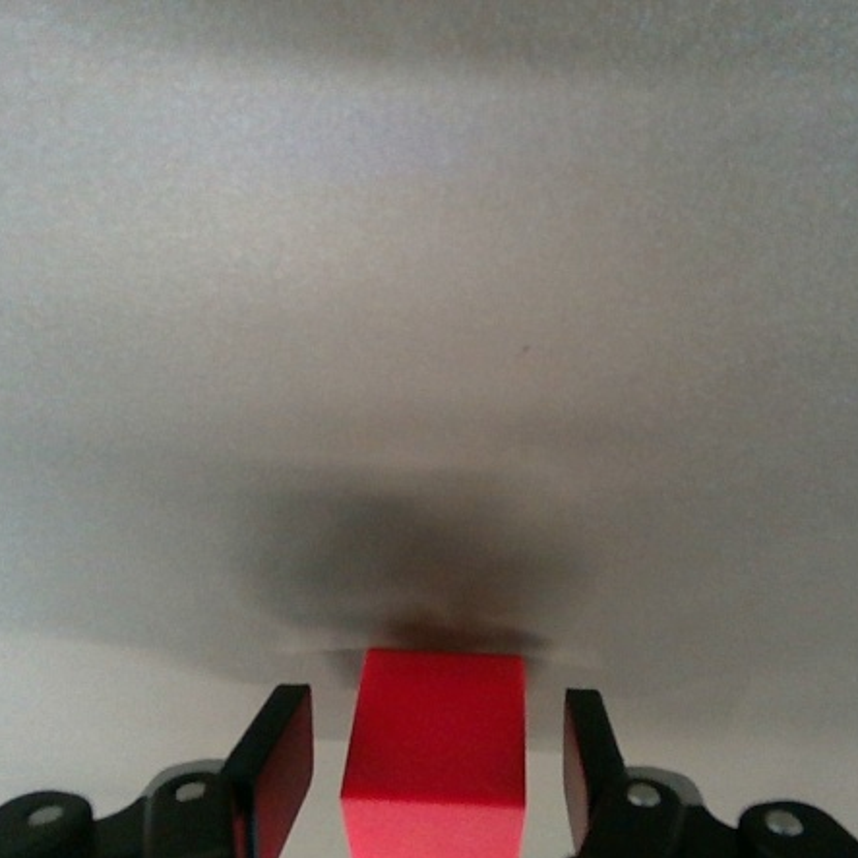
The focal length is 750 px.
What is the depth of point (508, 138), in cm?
9.5
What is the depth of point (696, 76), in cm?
9.0
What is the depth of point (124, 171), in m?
0.099
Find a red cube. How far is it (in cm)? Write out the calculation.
Location: (434, 754)
Endpoints: (346, 761), (524, 768)
Span in pixels = √((524 - 346)² + (768 - 761)²) = 178 px
Real span ≈ 3.4 cm
Distance = focal length · real span / span in pixels = 750 · 3.4 / 178 = 14.3 cm
